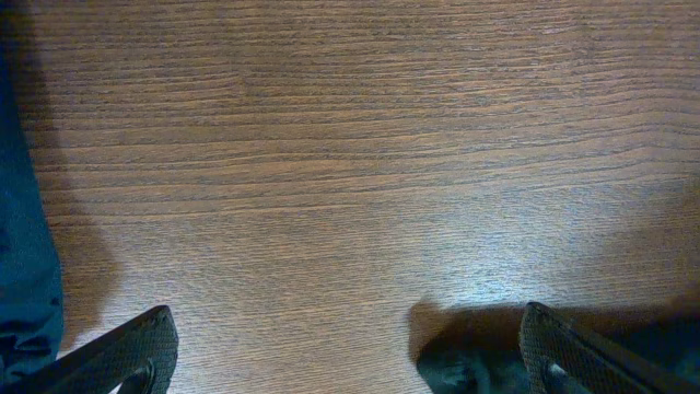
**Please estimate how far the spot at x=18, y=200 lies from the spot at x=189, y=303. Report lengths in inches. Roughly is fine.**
3 in

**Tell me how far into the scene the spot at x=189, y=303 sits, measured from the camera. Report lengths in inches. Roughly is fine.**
7 in

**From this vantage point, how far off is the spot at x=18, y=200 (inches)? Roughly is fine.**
6 in

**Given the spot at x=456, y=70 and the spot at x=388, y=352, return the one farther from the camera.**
the spot at x=388, y=352

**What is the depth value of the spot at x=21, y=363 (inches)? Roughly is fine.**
6 in

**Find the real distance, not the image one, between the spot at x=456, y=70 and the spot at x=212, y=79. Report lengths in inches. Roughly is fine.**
4 in

